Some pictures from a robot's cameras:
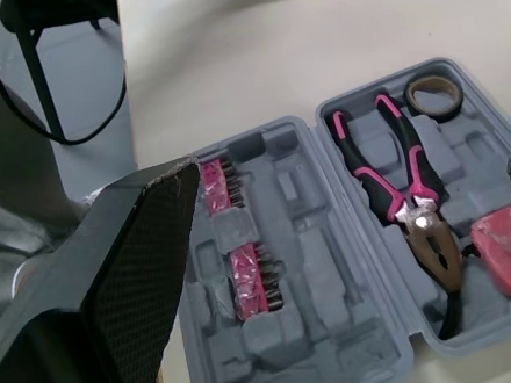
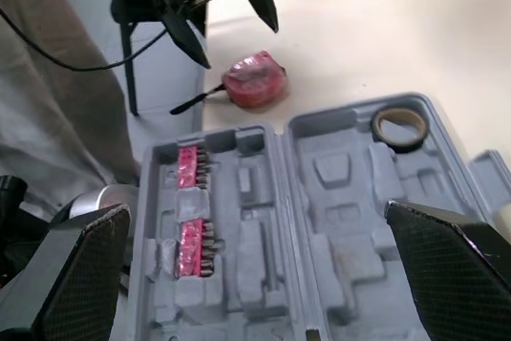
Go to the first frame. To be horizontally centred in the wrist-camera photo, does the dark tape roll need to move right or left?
Left
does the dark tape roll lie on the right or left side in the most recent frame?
Right
